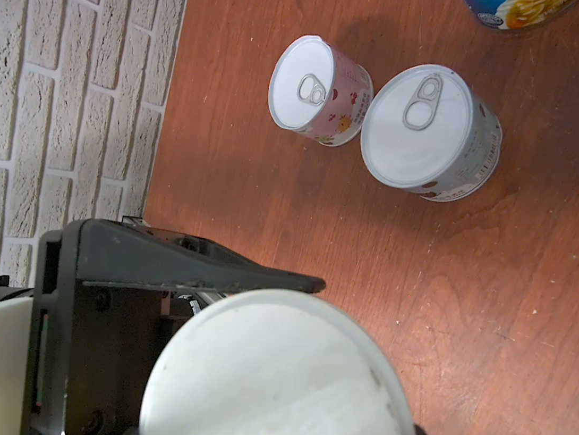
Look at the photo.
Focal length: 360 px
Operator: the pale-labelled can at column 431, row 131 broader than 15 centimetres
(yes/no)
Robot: no
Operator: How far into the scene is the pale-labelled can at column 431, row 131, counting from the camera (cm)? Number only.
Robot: 22.8
